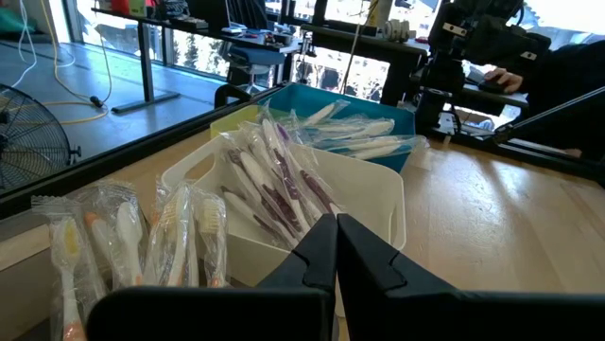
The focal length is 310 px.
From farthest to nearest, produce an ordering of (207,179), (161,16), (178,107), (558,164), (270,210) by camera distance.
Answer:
1. (178,107)
2. (161,16)
3. (558,164)
4. (207,179)
5. (270,210)

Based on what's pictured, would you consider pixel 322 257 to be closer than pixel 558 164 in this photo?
Yes

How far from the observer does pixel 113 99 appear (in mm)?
2911

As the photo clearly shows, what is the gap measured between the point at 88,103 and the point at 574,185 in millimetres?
3395

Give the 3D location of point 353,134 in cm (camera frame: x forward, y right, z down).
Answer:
(39.7, 6.2, -5.1)

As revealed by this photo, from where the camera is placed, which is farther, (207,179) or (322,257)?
(207,179)

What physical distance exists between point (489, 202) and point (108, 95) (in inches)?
136.45

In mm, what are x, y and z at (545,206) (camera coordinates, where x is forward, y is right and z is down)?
(486, 386, 53)

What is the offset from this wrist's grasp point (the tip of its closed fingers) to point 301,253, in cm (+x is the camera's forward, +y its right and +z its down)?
(-3.6, -1.1, 0.0)

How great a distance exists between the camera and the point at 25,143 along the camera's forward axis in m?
1.344

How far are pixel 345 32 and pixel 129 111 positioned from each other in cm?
246.4

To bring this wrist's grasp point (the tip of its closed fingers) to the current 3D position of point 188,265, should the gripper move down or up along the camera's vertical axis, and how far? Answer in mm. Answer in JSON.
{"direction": "down", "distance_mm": 39}

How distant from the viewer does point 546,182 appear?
1.895 feet

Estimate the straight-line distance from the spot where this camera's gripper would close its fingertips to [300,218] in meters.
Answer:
0.161

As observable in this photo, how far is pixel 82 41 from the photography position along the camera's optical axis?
400.2 centimetres

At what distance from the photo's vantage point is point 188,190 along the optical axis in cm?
21.9

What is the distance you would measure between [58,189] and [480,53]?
0.584 m

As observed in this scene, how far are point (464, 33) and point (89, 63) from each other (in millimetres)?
4442

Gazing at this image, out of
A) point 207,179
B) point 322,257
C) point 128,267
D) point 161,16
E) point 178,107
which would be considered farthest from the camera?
point 178,107

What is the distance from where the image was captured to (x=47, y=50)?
386.4 cm

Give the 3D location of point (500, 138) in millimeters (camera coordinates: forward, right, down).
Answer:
(655, 422, -75)

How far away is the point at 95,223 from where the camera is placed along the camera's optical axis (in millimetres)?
197

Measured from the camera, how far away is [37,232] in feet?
0.906

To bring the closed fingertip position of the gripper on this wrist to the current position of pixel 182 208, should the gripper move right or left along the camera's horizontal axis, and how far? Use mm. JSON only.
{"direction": "left", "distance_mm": 93}

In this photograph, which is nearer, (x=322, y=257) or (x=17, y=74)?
(x=322, y=257)

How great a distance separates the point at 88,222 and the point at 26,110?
1636mm

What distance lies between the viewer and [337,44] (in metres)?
1.098
